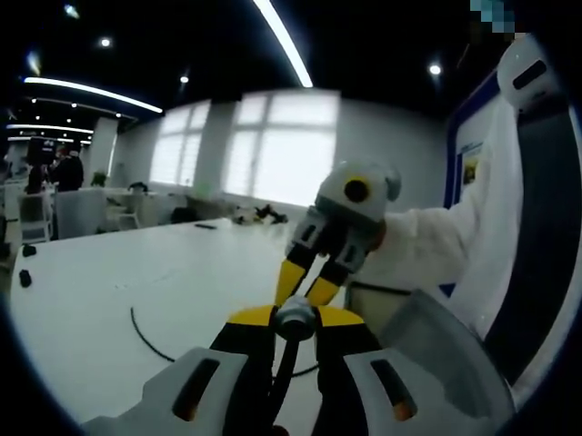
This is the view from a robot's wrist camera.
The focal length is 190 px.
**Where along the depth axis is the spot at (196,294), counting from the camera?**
0.50 metres

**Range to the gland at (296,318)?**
0.09 metres

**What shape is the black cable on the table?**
The black cable forms a curved arc.

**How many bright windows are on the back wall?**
There are two bright windows on the back wall.

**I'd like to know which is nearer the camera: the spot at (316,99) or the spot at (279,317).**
the spot at (279,317)

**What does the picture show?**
Two grippers with yellow-tipped fingers meet at a small grey part with a black cable, above a white table in an office-like room.

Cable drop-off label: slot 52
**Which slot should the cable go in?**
The cable should go in slot 52.

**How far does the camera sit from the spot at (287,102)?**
2.43 metres

